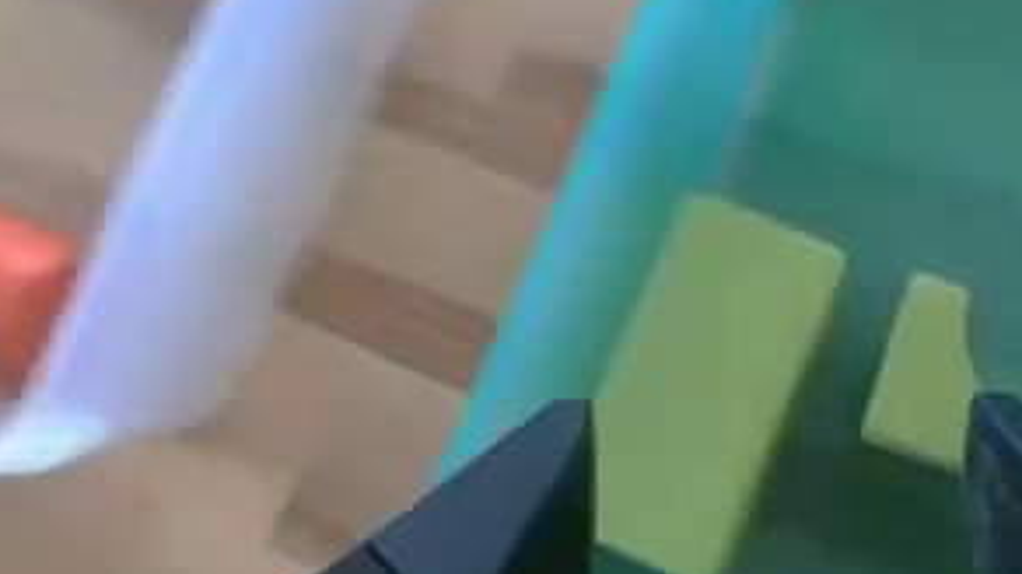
1. Given a maximum jaw aperture of 6 centimeters, is the yellow-green block @ (729,313) too wide to be grasped between the jaws?
no
2. To place the yellow-green block @ (729,313) at the horizontal centre of the image, should we move it left or right?
left
